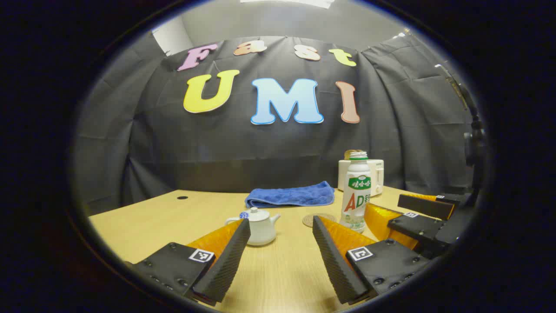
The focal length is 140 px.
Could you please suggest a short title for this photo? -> Robot Grippers at a Tabletop
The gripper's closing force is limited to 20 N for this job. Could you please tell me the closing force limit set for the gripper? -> 20 N
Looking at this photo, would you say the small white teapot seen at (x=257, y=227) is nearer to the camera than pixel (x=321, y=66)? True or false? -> true
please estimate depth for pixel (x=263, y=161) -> 71.2 centimeters
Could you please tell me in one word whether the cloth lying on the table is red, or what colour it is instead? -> Blue
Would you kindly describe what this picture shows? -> A fisheye view shows black and orange gripper fingers in front of a light wooden table holding a white teapot, a bottle and a folded cloth, with colourful letters on a dark curtain behind.
